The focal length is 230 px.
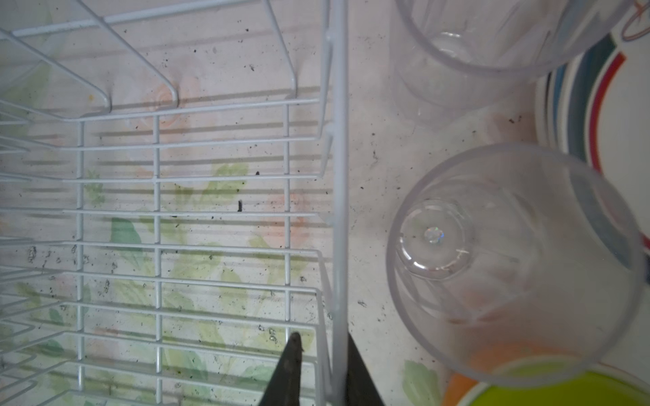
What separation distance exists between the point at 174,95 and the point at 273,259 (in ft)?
0.543

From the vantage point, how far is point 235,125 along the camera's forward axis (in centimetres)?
19.7

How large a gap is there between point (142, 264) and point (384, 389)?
239 mm

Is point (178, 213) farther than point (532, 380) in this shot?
Yes

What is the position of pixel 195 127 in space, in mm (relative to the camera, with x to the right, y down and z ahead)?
(-110, -73, 204)

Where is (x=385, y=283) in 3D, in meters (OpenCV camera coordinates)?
(0.052, 0.050, 0.178)

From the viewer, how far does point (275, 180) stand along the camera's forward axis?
0.192 metres

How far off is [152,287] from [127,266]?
33 millimetres

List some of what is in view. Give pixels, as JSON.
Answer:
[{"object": "orange bowl", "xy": [457, 390]}, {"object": "clear tumbler", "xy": [510, 264]}]

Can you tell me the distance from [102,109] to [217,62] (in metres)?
0.128

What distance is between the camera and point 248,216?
0.645 ft

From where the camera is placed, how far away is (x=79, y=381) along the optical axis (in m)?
0.234

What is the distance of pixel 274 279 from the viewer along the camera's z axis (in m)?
0.194

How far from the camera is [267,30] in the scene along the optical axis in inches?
7.50

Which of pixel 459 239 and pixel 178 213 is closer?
pixel 459 239

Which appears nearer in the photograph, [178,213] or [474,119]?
[474,119]

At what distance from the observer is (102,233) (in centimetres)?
22.5

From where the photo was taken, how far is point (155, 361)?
21.7 centimetres
